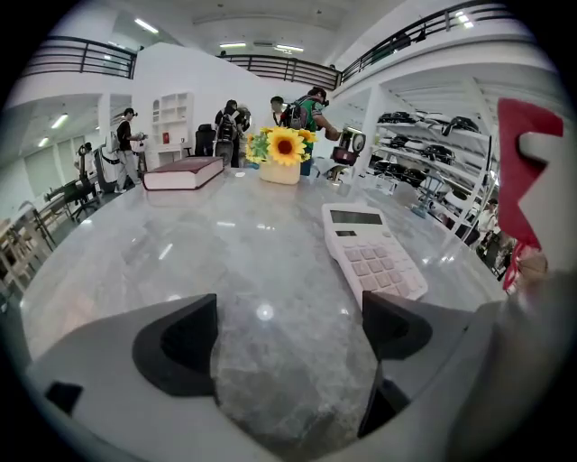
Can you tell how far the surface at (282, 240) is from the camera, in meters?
0.174 meters
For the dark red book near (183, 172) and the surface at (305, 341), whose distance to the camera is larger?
the dark red book near (183, 172)
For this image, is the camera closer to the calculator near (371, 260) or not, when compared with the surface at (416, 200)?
yes
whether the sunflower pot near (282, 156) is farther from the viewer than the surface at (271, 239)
yes
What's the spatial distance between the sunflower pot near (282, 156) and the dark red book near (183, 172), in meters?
0.231 meters
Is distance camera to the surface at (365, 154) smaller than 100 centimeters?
no
